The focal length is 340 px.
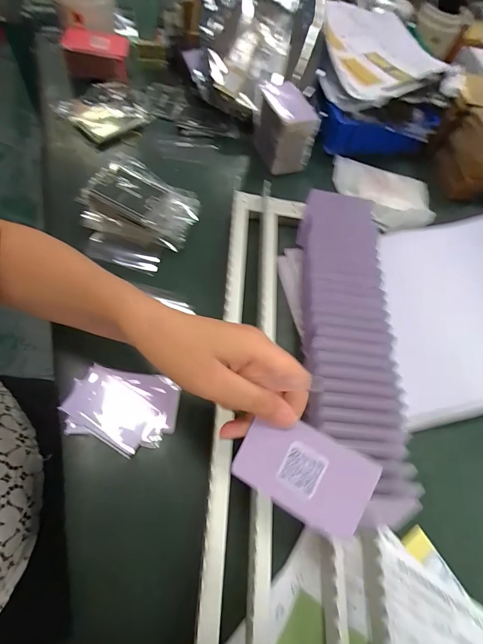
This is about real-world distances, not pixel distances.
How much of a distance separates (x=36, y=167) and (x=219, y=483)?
1622 mm

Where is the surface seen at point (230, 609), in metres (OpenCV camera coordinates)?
(-0.010, 0.255, 0.300)

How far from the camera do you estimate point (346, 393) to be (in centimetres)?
41.0

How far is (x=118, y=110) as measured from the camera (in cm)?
56.3

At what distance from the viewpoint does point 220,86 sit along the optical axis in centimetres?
55.1

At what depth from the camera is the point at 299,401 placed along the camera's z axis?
230mm

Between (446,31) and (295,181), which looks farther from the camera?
(446,31)

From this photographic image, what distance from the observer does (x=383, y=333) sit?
442 millimetres

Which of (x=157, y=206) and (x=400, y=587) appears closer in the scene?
(x=400, y=587)

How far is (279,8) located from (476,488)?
75.0 cm

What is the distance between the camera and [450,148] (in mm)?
600

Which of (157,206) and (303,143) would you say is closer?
(157,206)

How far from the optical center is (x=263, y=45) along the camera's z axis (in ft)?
1.792

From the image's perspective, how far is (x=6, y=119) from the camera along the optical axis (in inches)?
60.93

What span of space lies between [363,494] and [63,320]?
29.0cm

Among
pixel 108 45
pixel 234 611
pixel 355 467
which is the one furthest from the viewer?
pixel 108 45

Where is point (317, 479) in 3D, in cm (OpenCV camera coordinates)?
(5.0, 10.3, 22.2)

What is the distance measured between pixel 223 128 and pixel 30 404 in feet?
1.796

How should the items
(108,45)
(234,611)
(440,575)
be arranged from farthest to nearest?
(108,45)
(440,575)
(234,611)

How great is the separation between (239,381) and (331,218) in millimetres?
304

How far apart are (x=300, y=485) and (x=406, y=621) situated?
22.4 cm

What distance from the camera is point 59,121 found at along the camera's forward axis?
528 millimetres

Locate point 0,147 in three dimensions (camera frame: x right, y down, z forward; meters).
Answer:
(-1.068, -0.772, 1.501)
